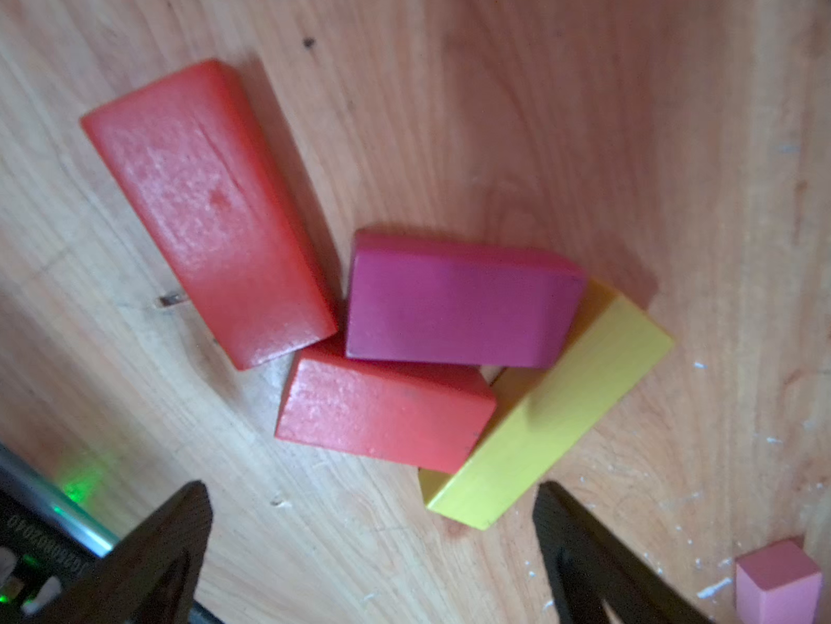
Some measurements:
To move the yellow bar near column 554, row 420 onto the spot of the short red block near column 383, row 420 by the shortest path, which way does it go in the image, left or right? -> left
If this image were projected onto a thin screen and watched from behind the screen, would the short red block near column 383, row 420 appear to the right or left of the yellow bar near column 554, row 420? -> right
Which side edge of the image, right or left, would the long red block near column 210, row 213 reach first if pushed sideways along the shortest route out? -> left
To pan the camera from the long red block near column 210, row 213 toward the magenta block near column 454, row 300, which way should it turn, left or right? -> right
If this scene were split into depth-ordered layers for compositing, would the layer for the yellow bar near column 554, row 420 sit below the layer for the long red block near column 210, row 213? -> yes
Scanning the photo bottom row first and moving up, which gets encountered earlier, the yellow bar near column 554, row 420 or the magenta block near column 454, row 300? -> the yellow bar
